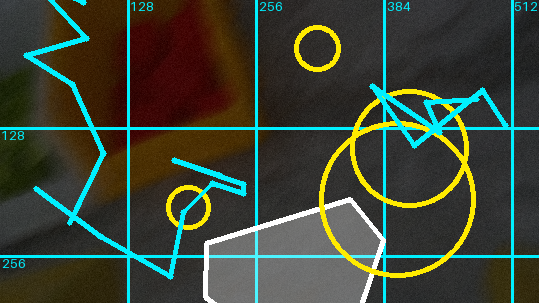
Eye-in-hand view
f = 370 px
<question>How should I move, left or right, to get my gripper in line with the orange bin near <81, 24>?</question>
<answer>With the gripper as reference, the orange bin near <81, 24> sits to the left.</answer>
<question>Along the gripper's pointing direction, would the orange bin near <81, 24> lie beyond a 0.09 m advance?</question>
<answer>yes</answer>
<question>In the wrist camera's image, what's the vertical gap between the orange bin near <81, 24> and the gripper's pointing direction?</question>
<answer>From the hand camera's perspective, the orange bin near <81, 24> is offset from the gripper centerline by 0.023 m up.</answer>
